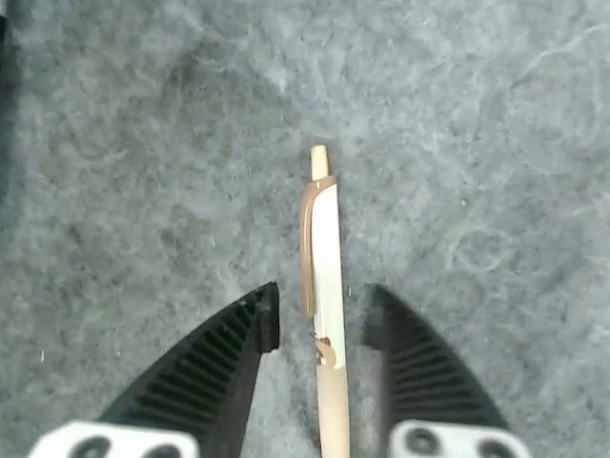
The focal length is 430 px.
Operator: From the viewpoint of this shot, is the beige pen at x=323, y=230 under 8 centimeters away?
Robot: no
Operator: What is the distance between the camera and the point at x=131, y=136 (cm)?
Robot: 14.6 centimeters.
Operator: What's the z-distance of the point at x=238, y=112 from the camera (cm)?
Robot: About 14.8 centimeters.
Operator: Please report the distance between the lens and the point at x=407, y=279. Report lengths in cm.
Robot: Its depth is about 16.1 centimeters.
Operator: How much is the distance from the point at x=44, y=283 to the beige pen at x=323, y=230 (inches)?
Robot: Somewhere around 3.8 inches.
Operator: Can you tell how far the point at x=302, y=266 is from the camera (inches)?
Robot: Maybe 6.1 inches.
